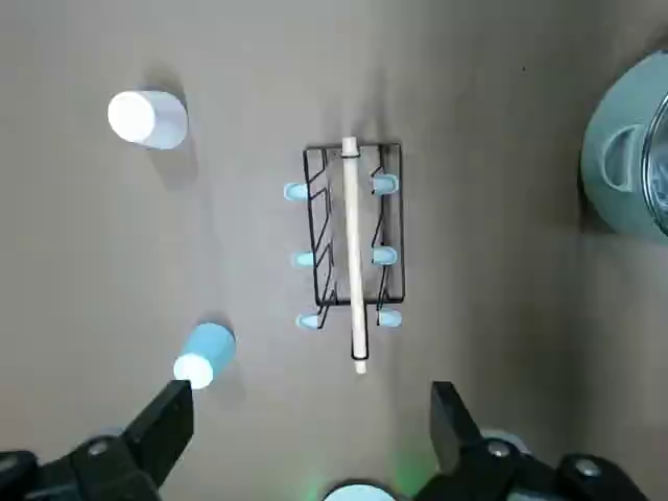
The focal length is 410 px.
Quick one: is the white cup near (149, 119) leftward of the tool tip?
yep
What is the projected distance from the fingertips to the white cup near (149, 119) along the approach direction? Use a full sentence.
For the fingertips to be even with the white cup near (149, 119), the arm must advance 337 millimetres.
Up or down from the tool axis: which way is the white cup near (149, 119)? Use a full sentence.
To aim directly at the white cup near (149, 119), the end effector must shift, in its own frame, up.
